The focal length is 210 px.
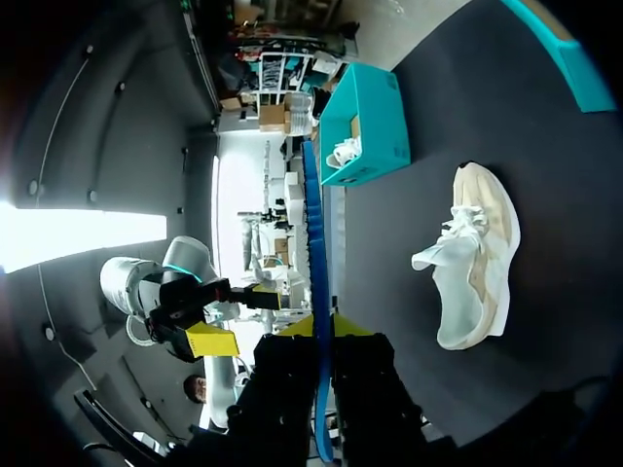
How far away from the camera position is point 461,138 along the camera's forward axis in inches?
11.28

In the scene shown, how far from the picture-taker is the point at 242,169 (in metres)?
4.356

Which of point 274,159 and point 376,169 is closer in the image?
point 376,169

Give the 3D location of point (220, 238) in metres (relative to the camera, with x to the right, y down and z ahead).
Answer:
(-2.515, -0.020, 4.468)

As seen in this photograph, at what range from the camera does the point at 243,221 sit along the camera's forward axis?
1.649 m

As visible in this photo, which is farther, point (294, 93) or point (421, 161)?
point (294, 93)

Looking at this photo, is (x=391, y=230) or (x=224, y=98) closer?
(x=391, y=230)

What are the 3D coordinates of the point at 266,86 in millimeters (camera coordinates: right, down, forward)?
(-1098, -2865, 2906)

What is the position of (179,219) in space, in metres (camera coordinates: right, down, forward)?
(-3.357, -0.469, 3.840)

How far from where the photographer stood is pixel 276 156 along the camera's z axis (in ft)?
14.209

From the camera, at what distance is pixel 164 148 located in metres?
2.825

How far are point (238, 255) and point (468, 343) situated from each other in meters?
4.919

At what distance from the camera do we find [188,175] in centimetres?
396.6

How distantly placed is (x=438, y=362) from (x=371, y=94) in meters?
0.659

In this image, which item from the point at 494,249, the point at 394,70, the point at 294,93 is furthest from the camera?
the point at 294,93

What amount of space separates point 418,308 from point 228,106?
5.346 metres

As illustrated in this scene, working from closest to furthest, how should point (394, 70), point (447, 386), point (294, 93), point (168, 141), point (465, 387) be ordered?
point (465, 387) → point (447, 386) → point (394, 70) → point (294, 93) → point (168, 141)

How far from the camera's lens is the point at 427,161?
1.284ft

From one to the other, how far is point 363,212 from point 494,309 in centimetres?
58.3

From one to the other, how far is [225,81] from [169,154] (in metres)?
1.998

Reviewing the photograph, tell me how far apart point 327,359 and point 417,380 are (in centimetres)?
53.4

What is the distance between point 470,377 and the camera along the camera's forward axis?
25.4cm

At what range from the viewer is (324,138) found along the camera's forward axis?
0.750 m
